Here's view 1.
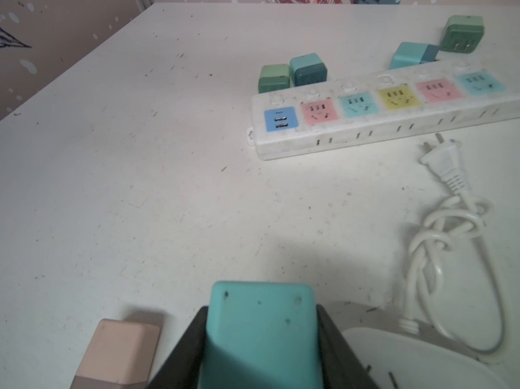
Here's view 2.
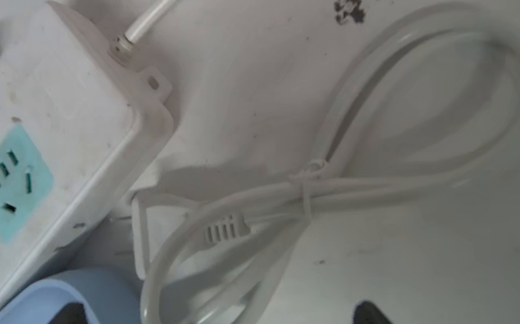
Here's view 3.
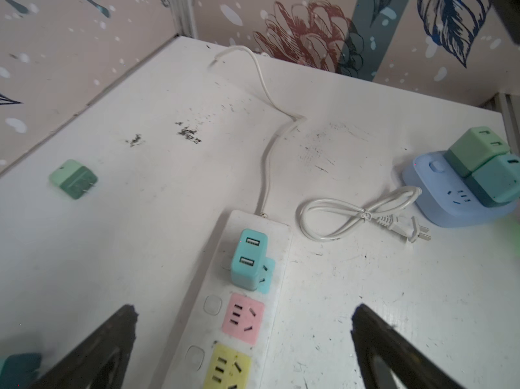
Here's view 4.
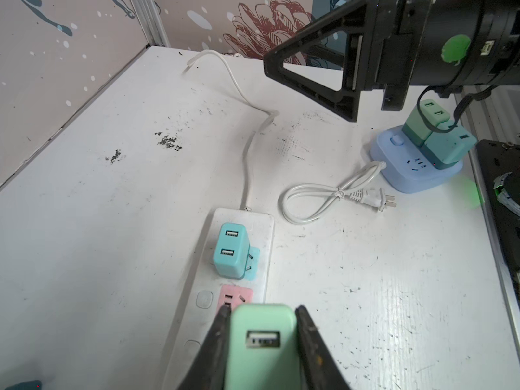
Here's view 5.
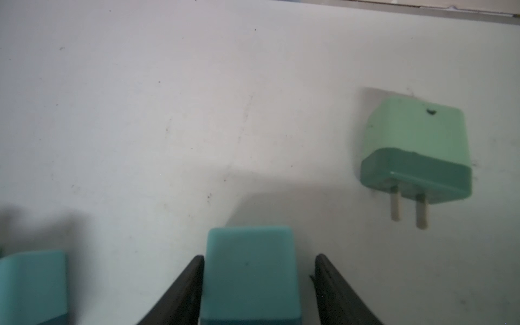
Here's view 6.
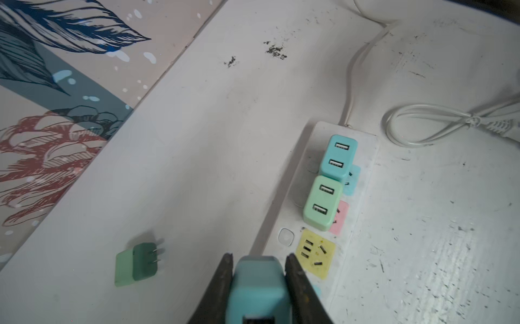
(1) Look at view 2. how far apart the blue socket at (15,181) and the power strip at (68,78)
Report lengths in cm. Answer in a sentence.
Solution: The distance separating the blue socket at (15,181) and the power strip at (68,78) is roughly 4.5 cm.
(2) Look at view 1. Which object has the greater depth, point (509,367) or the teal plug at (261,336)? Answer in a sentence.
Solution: As for point (509,367) and the teal plug at (261,336), the farther away is point (509,367).
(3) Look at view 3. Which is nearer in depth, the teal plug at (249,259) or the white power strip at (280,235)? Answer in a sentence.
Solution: Checking the teal plug at (249,259) against the white power strip at (280,235), the one with less depth is the teal plug.
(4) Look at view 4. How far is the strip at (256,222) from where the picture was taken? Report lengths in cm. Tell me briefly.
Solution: The depth of the strip at (256,222) is 27.0 cm.
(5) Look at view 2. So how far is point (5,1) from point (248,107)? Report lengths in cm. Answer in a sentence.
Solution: The vector from point (5,1) to point (248,107) has a length of 16.3 cm.
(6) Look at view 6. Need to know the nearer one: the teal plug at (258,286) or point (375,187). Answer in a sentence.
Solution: Comparing the teal plug at (258,286) with point (375,187), the nearer to the camera is the teal plug at (258,286).
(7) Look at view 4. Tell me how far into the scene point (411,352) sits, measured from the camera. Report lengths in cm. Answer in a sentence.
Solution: Seen from the camera, point (411,352) lies at a depth of 22.3 cm.
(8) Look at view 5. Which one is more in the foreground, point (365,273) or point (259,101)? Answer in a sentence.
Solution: The nearer to the camera, of point (365,273) and point (259,101), is point (365,273).
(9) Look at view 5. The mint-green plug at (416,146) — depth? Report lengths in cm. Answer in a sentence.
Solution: Relative to the camera, the mint-green plug at (416,146) sits at a depth of 8.8 cm.
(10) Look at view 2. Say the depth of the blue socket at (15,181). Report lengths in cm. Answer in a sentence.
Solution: Relative to the camera, the blue socket at (15,181) sits at a depth of 14.8 cm.
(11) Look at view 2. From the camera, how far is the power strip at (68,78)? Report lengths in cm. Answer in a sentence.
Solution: The photo places the power strip at (68,78) at a depth of 14.3 cm.
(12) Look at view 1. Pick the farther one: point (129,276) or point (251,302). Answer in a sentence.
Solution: Comparing point (129,276) with point (251,302), the object at greater depth is point (129,276).
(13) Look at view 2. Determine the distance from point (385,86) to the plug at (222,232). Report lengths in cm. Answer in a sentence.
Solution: Taking depth into account, point (385,86) and the plug at (222,232) are 7.8 cm apart.
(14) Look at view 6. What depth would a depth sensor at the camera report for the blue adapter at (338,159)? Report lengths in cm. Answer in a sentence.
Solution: The blue adapter at (338,159) lies at roughly 17.2 cm from the camera.
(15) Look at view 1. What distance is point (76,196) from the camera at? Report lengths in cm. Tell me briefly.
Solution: In camera coordinates, point (76,196) has a depth of 26.5 cm.
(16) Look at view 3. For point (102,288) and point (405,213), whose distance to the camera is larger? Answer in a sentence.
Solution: Out of point (102,288) and point (405,213), the one further from the camera is point (405,213).
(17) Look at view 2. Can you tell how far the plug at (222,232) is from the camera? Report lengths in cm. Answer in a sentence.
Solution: Along the camera's viewing axis, the plug at (222,232) is 14.5 cm out.
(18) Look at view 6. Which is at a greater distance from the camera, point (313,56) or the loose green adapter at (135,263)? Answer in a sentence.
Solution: Out of point (313,56) and the loose green adapter at (135,263), the one further from the camera is point (313,56).
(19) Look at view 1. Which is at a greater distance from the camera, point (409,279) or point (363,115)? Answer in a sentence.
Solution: Between point (409,279) and point (363,115), the more distant from the lens is point (363,115).
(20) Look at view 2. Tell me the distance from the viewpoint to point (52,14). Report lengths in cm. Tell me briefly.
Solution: The camera sees point (52,14) at a depth of 14.7 cm.
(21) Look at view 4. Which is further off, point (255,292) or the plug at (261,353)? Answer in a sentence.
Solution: Comparing point (255,292) with the plug at (261,353), the object at greater depth is point (255,292).
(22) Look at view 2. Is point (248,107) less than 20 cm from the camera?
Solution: Yes.
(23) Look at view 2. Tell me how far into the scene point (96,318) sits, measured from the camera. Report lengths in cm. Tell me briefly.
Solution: The distance from the camera to point (96,318) is 13.7 cm.
